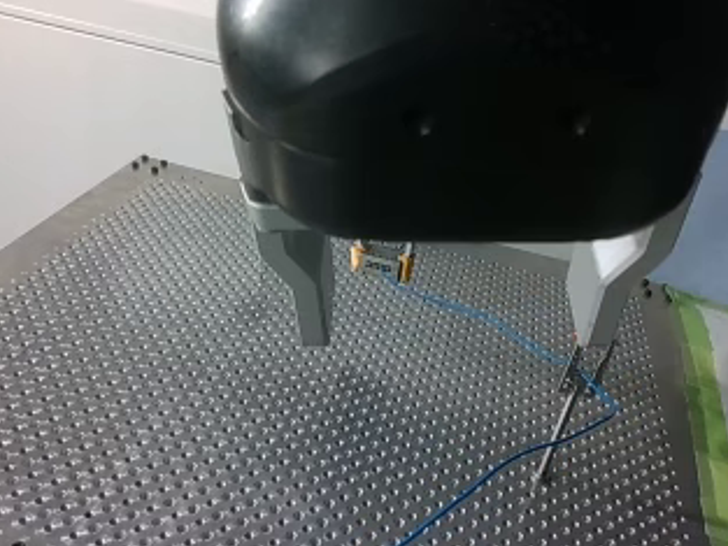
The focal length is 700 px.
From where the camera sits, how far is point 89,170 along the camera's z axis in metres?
1.696

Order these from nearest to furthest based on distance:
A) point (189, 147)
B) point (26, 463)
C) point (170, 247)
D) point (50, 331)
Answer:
point (26, 463) < point (50, 331) < point (170, 247) < point (189, 147)

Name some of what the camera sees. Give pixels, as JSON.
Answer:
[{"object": "connector", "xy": [382, 261]}, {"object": "blue cable", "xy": [487, 319]}, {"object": "thin post", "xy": [564, 417]}]

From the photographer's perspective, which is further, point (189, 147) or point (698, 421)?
point (189, 147)

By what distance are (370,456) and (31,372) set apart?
0.322 m

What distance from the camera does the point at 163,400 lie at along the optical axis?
26.16 inches

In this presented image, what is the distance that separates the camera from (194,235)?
93.1 cm

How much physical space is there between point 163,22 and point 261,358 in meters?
1.034

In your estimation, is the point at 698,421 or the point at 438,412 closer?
the point at 438,412

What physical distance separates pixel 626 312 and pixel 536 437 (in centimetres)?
32.2

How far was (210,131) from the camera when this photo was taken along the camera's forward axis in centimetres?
157.0

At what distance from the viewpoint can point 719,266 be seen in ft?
3.503

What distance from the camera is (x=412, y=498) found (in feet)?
1.984

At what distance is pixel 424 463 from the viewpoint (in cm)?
64.1

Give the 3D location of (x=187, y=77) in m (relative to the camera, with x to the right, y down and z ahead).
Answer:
(-0.370, -0.410, 1.526)

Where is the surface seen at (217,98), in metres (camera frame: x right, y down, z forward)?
(-0.309, -0.369, 1.531)

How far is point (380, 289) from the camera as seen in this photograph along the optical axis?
888mm

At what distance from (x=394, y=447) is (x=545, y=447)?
0.460 feet
